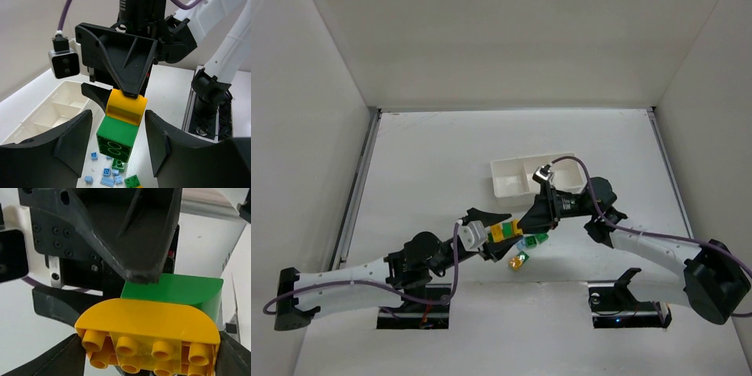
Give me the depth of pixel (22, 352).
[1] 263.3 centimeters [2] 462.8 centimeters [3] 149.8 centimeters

3

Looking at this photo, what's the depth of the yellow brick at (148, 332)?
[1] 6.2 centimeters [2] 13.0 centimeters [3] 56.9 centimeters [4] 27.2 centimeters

2

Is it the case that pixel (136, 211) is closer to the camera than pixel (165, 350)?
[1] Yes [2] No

2

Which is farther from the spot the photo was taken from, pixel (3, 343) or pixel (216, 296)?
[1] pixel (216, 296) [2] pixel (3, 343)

2

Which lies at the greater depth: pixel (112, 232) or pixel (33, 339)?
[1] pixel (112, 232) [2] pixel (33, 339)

2

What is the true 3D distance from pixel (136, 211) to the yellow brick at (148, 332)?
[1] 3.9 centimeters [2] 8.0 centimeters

2

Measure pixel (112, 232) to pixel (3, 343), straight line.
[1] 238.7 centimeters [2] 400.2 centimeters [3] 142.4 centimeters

3

